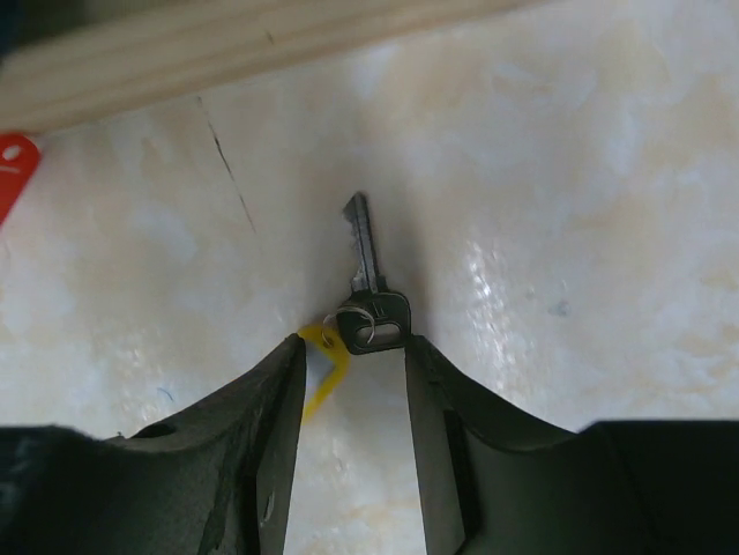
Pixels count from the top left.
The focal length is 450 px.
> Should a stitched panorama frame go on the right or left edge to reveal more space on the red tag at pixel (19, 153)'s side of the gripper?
Left
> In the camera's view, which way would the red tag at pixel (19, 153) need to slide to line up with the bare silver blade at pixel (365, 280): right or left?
Right
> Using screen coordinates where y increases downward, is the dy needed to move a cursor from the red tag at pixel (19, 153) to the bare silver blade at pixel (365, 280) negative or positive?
Positive
